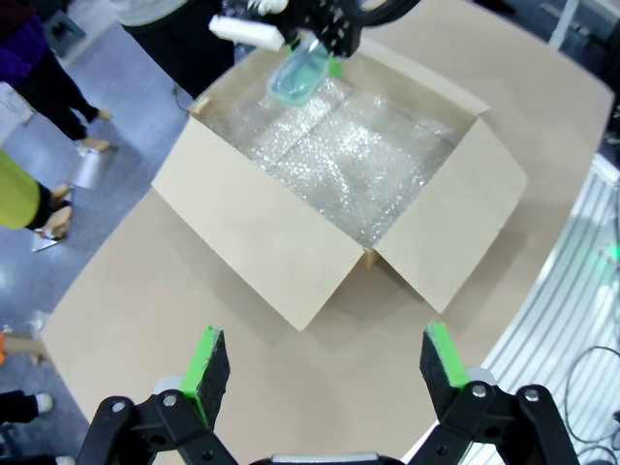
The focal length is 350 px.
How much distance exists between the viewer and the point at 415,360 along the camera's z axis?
445 millimetres

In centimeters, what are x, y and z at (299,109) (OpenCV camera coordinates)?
(-1.7, -22.3, 58.6)

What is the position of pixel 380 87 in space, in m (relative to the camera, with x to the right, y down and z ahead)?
(0.119, -0.254, 0.550)

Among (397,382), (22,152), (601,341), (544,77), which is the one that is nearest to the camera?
(397,382)

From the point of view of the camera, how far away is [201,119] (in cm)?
53.6

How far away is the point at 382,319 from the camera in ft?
1.54

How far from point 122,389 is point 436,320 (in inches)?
19.60

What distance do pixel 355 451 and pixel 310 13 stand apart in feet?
1.82

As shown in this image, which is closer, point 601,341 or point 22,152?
point 601,341

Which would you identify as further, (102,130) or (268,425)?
(102,130)

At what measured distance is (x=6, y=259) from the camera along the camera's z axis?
173.0 centimetres

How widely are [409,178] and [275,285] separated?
0.851ft

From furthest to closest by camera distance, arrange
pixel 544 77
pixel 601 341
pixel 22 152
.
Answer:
pixel 22 152 > pixel 544 77 > pixel 601 341

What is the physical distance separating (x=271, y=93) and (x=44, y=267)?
1961mm

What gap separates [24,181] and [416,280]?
184.3 cm

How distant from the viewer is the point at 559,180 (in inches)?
19.45

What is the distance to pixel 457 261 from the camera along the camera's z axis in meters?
0.41

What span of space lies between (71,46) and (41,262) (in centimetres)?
215.8

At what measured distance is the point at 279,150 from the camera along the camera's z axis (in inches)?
22.14

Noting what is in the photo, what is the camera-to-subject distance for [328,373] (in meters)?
0.45

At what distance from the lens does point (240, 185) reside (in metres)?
0.47

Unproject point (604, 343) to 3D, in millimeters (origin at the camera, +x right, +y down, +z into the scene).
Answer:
(607, 218, 517)

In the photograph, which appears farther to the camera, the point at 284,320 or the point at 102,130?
the point at 102,130
